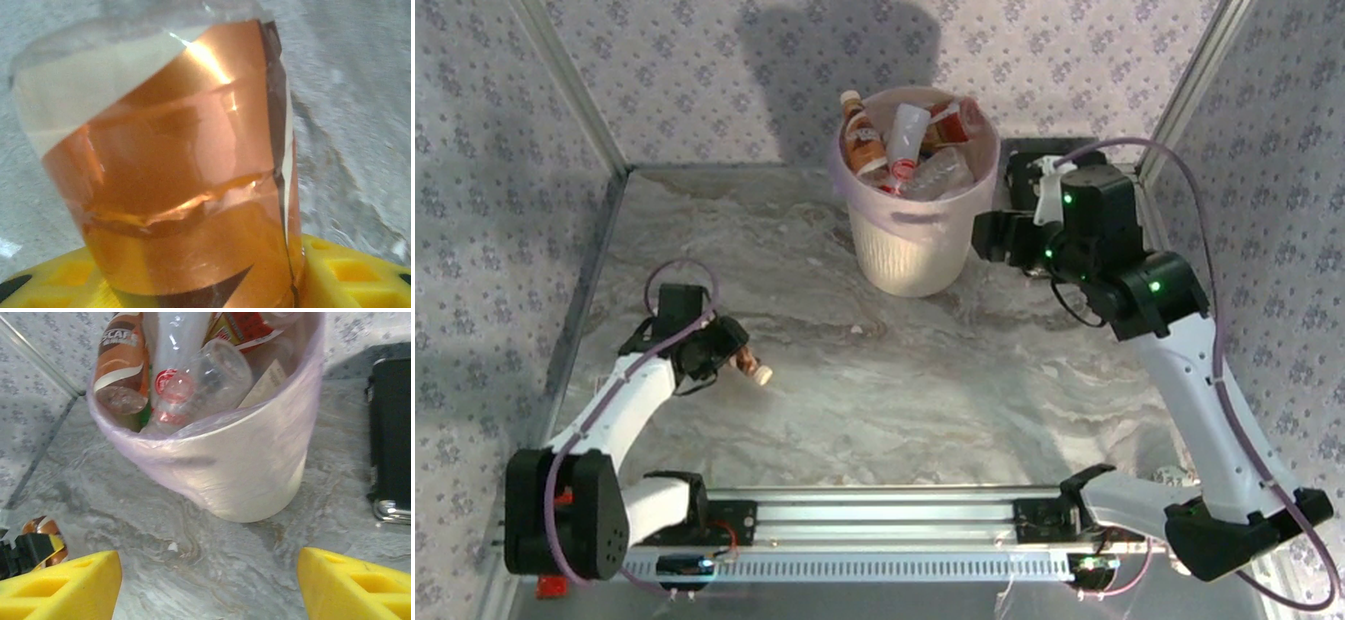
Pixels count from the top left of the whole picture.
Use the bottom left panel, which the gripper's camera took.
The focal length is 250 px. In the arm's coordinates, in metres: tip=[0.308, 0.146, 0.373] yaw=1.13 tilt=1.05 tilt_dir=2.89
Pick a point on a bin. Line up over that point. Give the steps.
Bin: at (250, 473)
Spot straight below the gripper: (284, 610)
Offset right in the image ≈ 0.004 m
Offset up in the image ≈ 0.110 m
Image right, in the arm's axes = (cos(yaw), sin(yaw)) = (cos(1.13), sin(1.13)) = (0.427, 0.904)
Image up, in the arm's axes = (-sin(yaw), cos(yaw)) = (-0.904, 0.427)
Move = offset right × image right + offset up × image up = 0.004 × (0.427, 0.904) + 0.110 × (-0.904, 0.427) = (-0.098, 0.051) m
Target = tip + move = (0.308, 0.146) + (-0.098, 0.051) = (0.210, 0.197) m
Length of the move = √((-0.098)² + 0.051²) = 0.110 m
Already lined up (within 0.02 m)? 0.110 ≥ 0.02, so no
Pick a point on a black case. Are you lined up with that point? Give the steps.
Black case: at (391, 434)
Spot straight below the gripper: (284, 610)
Offset right in the image ≈ 0.210 m
Offset up in the image ≈ 0.230 m
Image right, in the arm's axes = (cos(yaw), sin(yaw)) = (cos(1.13), sin(1.13)) = (0.427, 0.904)
Image up, in the arm's axes = (-sin(yaw), cos(yaw)) = (-0.904, 0.427)
Move = offset right × image right + offset up × image up = 0.210 × (0.427, 0.904) + 0.230 × (-0.904, 0.427) = (-0.118, 0.288) m
Target = tip + move = (0.308, 0.146) + (-0.118, 0.288) = (0.190, 0.434) m
Length of the move = √((-0.118)² + 0.288²) = 0.311 m
Lined up (within 0.02 m)? 0.311 ≥ 0.02, so no
